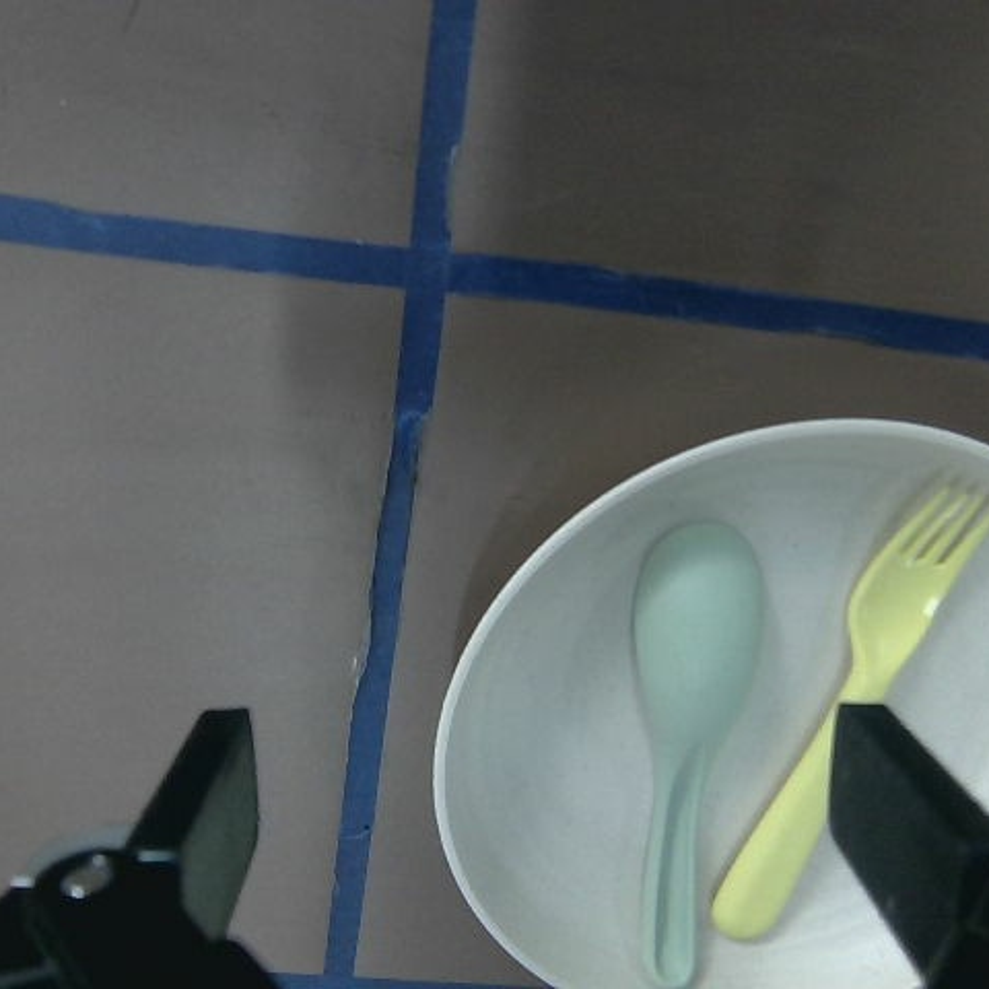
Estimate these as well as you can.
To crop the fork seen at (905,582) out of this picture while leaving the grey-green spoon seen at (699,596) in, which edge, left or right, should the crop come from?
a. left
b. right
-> b
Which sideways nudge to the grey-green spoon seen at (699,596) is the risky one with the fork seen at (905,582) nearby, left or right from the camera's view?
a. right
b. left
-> a
